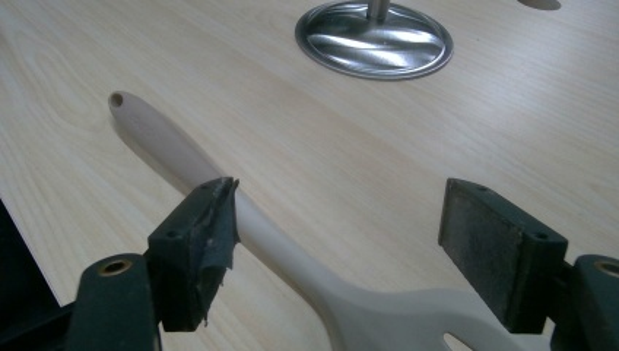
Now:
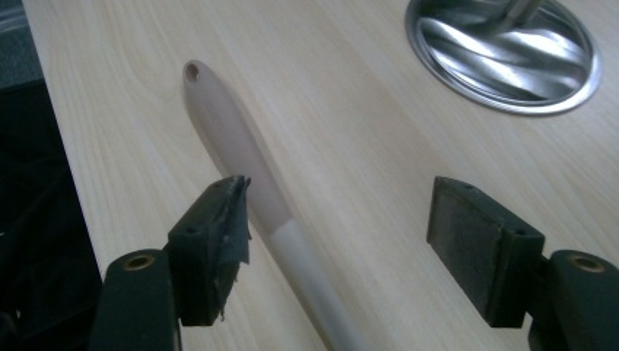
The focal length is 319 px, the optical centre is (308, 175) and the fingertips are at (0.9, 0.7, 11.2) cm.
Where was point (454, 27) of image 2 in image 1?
[336, 35]
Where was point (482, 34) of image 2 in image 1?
[357, 34]
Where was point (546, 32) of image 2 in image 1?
[403, 24]
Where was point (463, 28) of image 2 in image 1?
[342, 34]
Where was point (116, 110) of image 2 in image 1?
[47, 148]
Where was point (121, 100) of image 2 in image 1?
[52, 139]
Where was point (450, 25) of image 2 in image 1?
[332, 35]
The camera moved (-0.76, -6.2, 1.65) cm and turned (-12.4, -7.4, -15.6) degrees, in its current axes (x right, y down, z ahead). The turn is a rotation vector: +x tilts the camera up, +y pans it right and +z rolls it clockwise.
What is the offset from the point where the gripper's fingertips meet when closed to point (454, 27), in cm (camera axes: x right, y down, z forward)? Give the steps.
Match in image 1: (336, 35)
Lens distortion: small
Without the rotation = (336, 35) rotated by (12.4, 7.4, 15.6) degrees = (438, -41)
Disparity in y = -41 - 27 = -68 px
Pixels from centre = -41 - 175 = -216 px
Depth = (focal length * move down - pixels from centre * move ahead) / disparity = (319 * (-6.2) - (-216) * 1.65) / (-68) = (-1977.8 - (-356.4)) / (-68) = -1621.4 / (-68) = 23.8 cm
Right of the camera: about 11.0 cm
Down from the camera: about -11.2 cm
From the fingertips = (right, down, depth) - fingertips = (11.0, -11.2, 23.8) - (0.9, 0.7, 11.2) = (10.1, -11.9, 12.6) cm
Would closing now pinch that exact spot? no
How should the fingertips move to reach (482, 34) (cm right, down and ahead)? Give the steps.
Match in image 1: (357, 34)
Lens distortion: small
Without the rotation = (357, 34) rotated by (12.4, 7.4, 15.6) degrees = (463, -37)
Disparity in y = -37 - 34 = -71 px
Pixels from centre = -37 - 175 = -212 px
Depth = (focal length * move down - pixels from centre * move ahead) / disparity = (319 * (-6.2) - (-212) * 1.65) / (-71) = (-1977.8 - (-349.8)) / (-71) = -1628 / (-71) = 22.9 cm
Right of the camera: about 12.6 cm
Down from the camera: about -10.3 cm
From the fingertips = (right, down, depth) - fingertips = (12.6, -10.3, 22.9) - (0.9, 0.7, 11.2) = (11.7, -11.0, 11.7) cm
Would closing now pinch that exact spot? no
